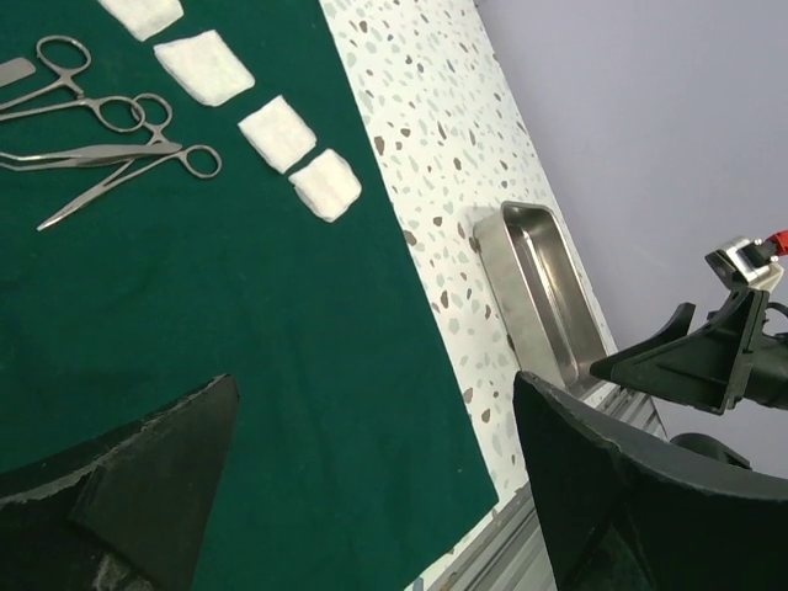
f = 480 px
Along the tool axis, the scissors located at 64,74 sits beyond the tool tip by 0.202m.
Lining my fingers up with the scissors located at 64,74 takes a sideways move of 0.186m left.
